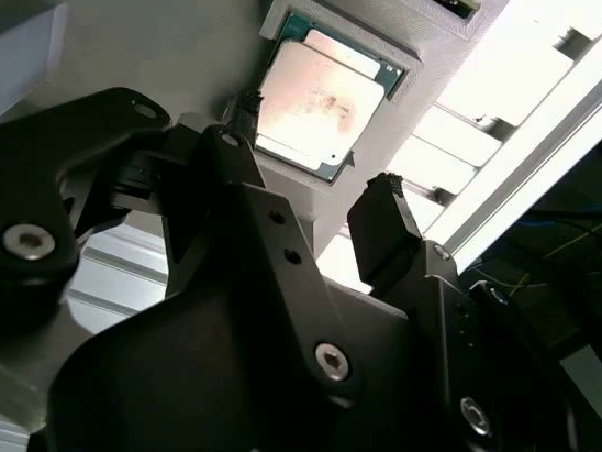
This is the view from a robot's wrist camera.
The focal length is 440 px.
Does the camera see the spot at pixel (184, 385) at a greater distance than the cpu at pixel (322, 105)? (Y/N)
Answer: N
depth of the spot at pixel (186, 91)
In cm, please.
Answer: Approximately 17.6 centimeters.
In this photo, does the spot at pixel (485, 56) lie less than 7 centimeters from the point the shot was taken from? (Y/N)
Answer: N
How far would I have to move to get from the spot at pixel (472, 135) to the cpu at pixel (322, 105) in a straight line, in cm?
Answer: 7.6 centimeters or so.
